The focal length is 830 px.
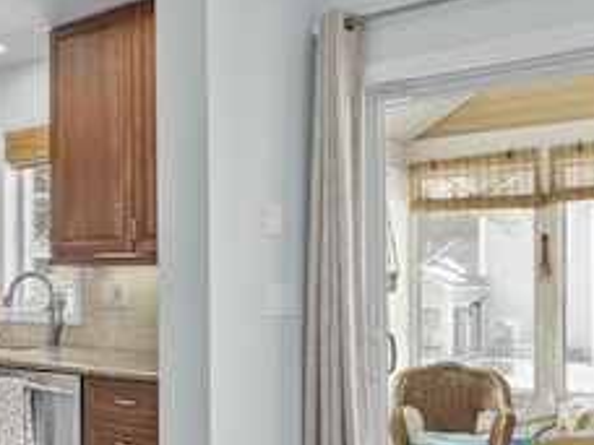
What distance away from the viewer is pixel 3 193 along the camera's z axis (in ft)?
15.4

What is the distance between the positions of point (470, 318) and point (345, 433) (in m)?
0.68

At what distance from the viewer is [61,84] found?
370 cm

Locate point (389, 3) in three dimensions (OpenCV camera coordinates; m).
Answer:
(0.33, -0.84, 3.44)

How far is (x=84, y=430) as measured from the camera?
3290 mm

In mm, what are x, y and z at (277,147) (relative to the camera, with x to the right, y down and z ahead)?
(-93, -282, 3255)

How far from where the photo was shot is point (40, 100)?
4577 millimetres

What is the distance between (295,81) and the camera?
134 inches

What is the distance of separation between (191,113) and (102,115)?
71 cm

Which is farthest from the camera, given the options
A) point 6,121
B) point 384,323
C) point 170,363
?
point 6,121

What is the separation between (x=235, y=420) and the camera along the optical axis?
2.93 meters

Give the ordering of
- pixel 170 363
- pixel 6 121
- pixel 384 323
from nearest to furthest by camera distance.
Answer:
pixel 170 363 → pixel 384 323 → pixel 6 121

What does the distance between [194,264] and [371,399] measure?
1005 millimetres

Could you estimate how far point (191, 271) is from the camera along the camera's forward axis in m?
2.92

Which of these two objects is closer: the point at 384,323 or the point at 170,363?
the point at 170,363

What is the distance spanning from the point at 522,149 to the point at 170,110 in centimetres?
132

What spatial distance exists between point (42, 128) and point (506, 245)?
2.57 m

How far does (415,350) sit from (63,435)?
1504 mm

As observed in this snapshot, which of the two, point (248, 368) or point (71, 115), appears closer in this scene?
point (248, 368)

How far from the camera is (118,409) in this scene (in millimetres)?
3195

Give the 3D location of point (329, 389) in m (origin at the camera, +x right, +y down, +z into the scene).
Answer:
(0.11, 0.64, 3.17)

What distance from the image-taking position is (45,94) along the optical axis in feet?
14.9

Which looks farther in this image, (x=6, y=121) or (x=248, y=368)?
(x=6, y=121)
